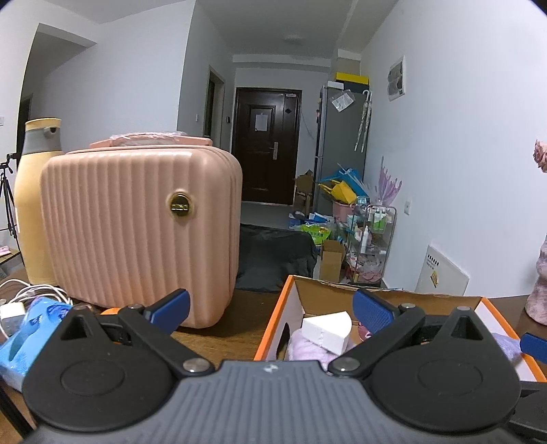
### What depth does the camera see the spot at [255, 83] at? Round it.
It's roughly 3.95 meters from the lens.

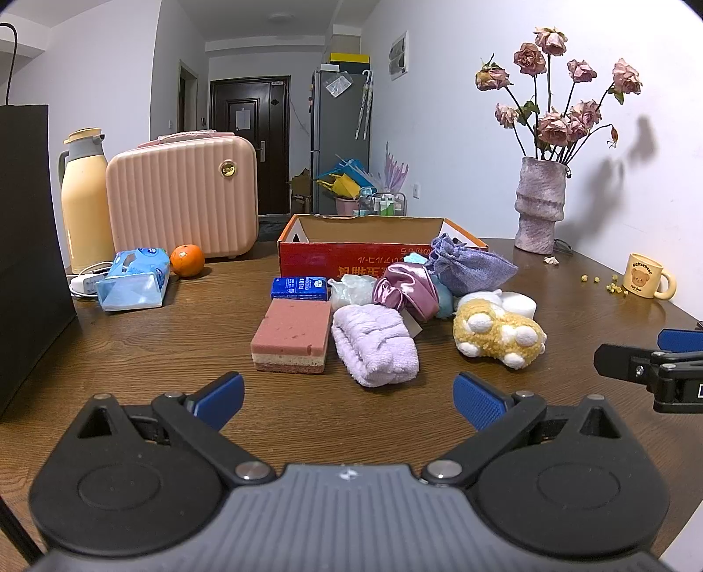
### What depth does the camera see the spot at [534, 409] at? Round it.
It's roughly 0.08 meters from the lens.

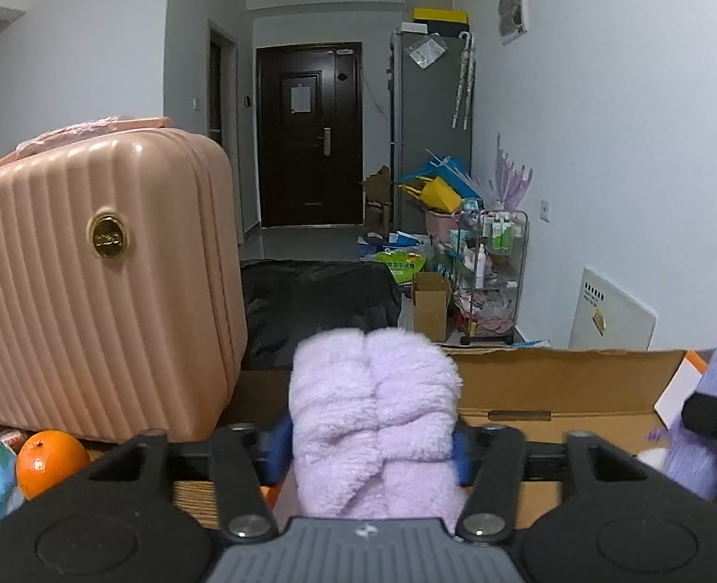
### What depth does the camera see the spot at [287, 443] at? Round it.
It's roughly 0.11 meters from the lens.

